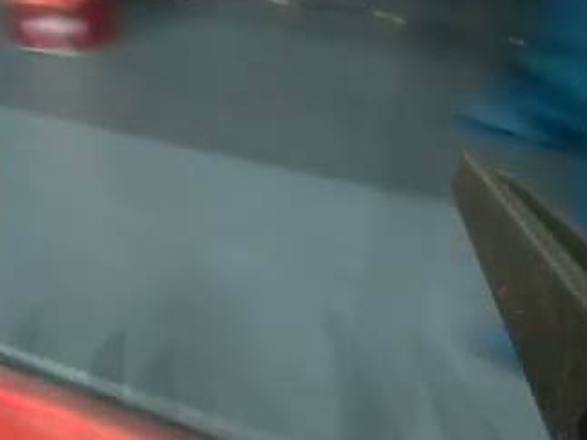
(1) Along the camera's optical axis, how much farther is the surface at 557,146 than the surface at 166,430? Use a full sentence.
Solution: Seen from the camera, the surface at 557,146 lies further off than the surface at 166,430 by about 4.7 in.
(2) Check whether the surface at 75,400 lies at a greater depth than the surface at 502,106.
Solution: nope
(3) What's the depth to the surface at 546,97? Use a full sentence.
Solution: Relative to the camera, the surface at 546,97 sits at a depth of 11.5 in.
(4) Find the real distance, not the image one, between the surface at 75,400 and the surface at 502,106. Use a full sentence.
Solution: The distance from the surface at 75,400 to the surface at 502,106 is 9.8 in.
